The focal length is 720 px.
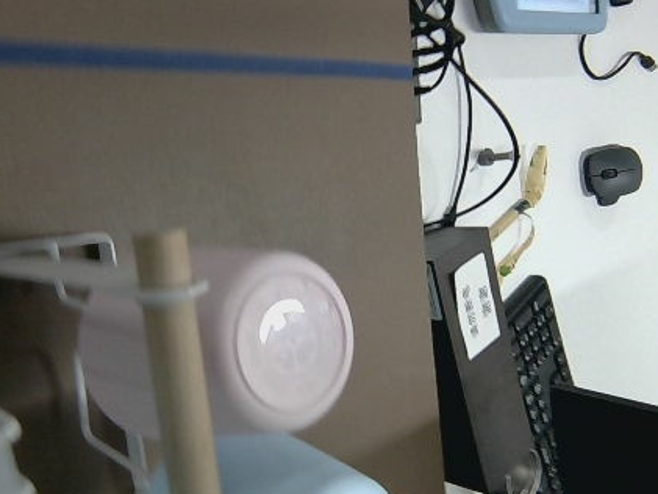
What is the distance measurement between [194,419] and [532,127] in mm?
676

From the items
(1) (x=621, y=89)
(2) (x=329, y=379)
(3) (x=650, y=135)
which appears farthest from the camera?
(3) (x=650, y=135)

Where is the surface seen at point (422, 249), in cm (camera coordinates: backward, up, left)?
(-51.4, -0.2, -6.7)

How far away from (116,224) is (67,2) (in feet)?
0.341

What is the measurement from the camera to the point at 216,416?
8.60 inches

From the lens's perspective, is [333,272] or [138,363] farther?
[333,272]

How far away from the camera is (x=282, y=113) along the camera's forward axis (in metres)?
0.427

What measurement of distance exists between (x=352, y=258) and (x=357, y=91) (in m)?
0.107

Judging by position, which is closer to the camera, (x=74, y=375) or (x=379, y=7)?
(x=74, y=375)

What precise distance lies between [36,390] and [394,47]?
1.021ft

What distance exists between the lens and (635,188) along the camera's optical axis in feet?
2.926

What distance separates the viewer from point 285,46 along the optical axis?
0.427 m

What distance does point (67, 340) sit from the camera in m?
0.332

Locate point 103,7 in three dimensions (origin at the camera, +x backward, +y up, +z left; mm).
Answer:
(-352, 114, 107)

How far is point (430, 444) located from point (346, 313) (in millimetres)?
315

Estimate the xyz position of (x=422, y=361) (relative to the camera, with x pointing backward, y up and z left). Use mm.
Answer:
(-517, -83, -68)

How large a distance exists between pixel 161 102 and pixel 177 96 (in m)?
0.010

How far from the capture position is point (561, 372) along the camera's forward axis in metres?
0.817

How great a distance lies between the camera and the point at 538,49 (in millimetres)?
793

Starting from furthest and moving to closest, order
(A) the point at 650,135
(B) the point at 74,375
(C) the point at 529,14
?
1. (A) the point at 650,135
2. (C) the point at 529,14
3. (B) the point at 74,375

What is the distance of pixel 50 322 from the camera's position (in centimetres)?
32.8

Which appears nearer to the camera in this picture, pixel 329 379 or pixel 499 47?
pixel 329 379

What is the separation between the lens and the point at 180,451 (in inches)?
7.26
